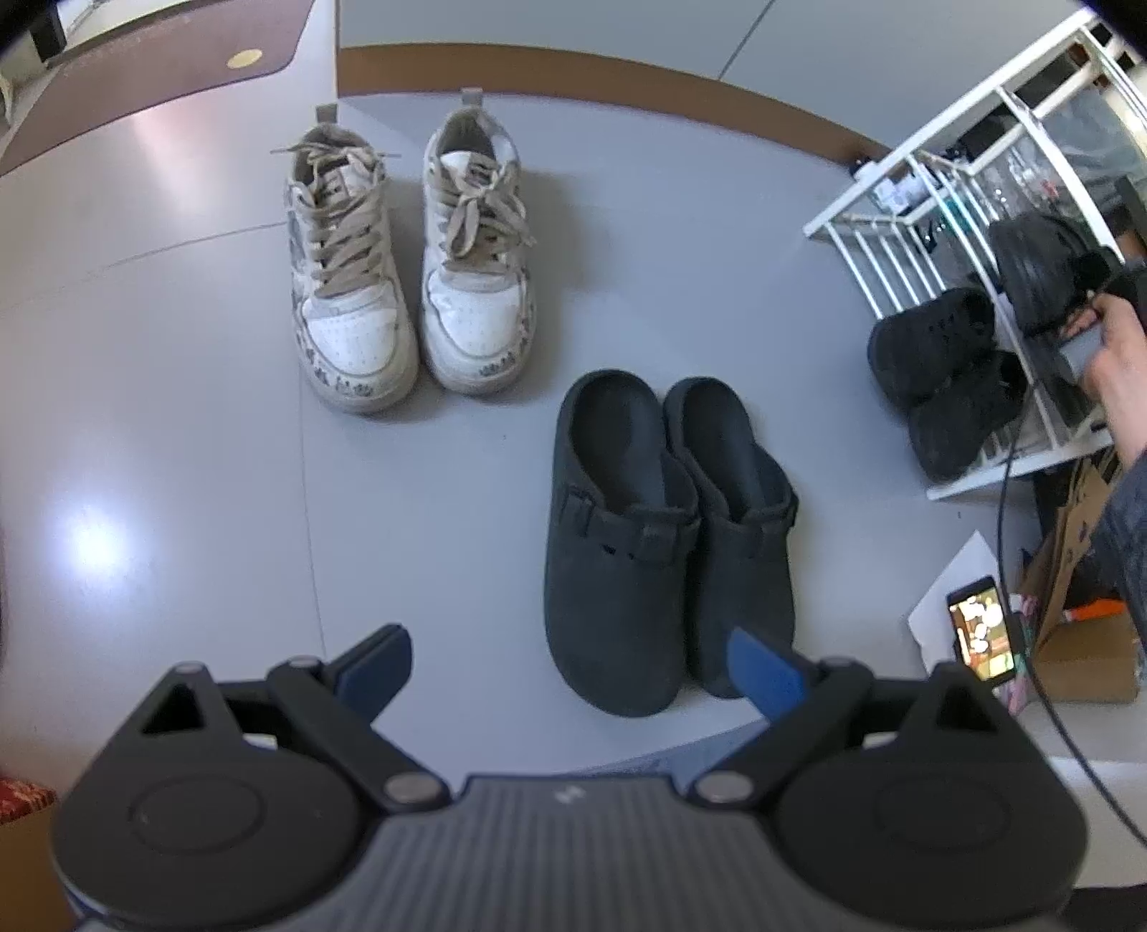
<question>Which side of the image should the white shoe rack @ (890, 263) move toward to become horizontally centred?</question>
<answer>Left.</answer>
<question>Fingers open to 24 centimetres. Is the dark slipper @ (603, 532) too wide for them?</question>
<answer>No.</answer>
<question>In this wrist-camera image, is the dark slipper closer to the camera than the white shoe rack @ (890, 263) or farther from it?</question>
<answer>Closer.</answer>
<question>Assuming the camera doesn't move, which way should the phone be pushed sideways so it sits in the horizontal centre of the image?</question>
<answer>Left.</answer>
<question>So if the dark slipper @ (603, 532) were to go to where the phone @ (977, 613) is, what's that move in the camera's left/right, up/down and forward/back?</question>
<answer>52.5 centimetres right; 12.6 centimetres down; 15.7 centimetres forward.</answer>
<question>in the picture, is the white shoe rack @ (890, 263) down or up relative to the phone?</question>
<answer>Up.</answer>
